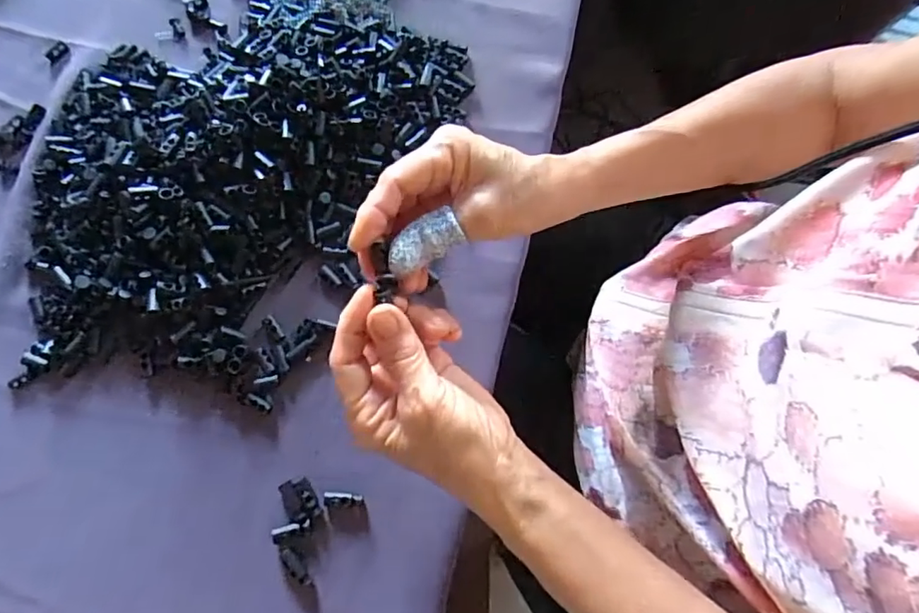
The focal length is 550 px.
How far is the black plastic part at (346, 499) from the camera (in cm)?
34.0
